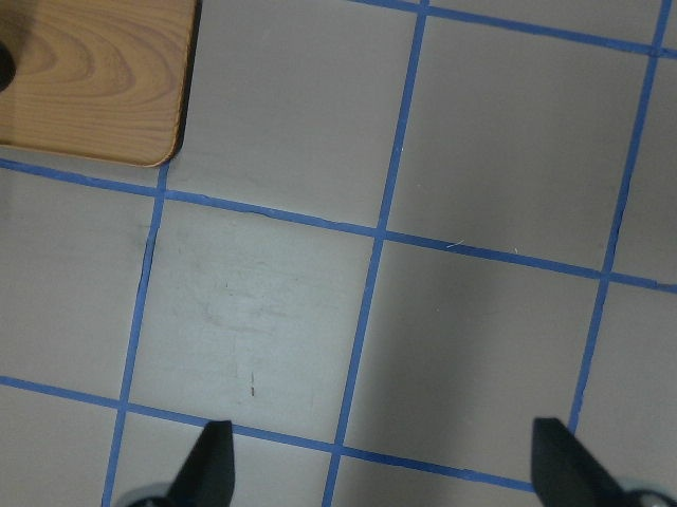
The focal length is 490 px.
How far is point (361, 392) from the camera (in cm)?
53.0
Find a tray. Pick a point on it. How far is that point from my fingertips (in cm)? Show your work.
Where the fingertips would meet: at (379, 430), depth ≈ 16.0 cm
Tray: at (95, 75), depth ≈ 52.6 cm
Forward = object depth - fingertip depth = 52.6 - 16.0 = 36.6 cm
Right of the fingertips ≈ -27.8 cm
Down from the fingertips ≈ -25.0 cm
Total distance = √(forward² + right² + down²) = √(36.6² + (-27.8)² + (-25.0)²) = 52.3 cm
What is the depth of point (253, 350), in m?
0.533
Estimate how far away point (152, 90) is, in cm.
52.4
